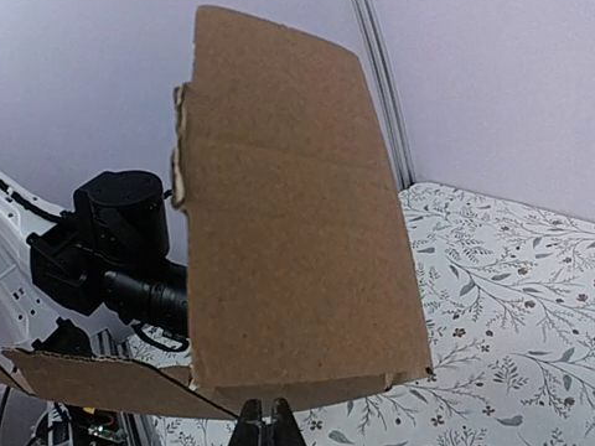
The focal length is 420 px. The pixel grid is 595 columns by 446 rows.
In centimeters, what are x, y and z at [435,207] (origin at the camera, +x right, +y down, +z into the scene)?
(27.4, -2.8, 80.8)

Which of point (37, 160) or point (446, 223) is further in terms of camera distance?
point (446, 223)

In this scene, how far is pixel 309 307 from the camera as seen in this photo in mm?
76

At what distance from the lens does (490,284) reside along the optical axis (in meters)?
0.558

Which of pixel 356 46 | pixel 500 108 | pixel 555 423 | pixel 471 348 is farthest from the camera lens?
pixel 356 46

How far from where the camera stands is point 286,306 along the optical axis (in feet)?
0.243

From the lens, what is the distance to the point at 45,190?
61.1cm

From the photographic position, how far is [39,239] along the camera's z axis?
32.9 cm

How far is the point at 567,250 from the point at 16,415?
90.2cm

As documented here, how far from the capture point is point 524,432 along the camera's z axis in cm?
34.2

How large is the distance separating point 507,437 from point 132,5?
2.609 feet

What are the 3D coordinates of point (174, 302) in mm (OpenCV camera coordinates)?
(-93, 61, 308)

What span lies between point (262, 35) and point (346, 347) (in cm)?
7.9

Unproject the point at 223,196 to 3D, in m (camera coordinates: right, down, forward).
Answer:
(-0.014, -0.005, 0.078)

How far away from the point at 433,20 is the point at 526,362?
1.978 feet

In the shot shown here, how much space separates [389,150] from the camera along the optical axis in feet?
3.090

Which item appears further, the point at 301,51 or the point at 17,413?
the point at 17,413

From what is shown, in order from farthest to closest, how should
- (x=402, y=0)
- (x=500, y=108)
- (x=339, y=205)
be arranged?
(x=402, y=0) > (x=500, y=108) > (x=339, y=205)

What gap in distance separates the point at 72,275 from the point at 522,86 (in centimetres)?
68.9

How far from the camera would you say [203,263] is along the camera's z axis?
7.1 centimetres

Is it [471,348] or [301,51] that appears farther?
[471,348]

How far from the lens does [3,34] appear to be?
50.8cm

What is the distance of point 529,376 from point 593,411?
0.087 m
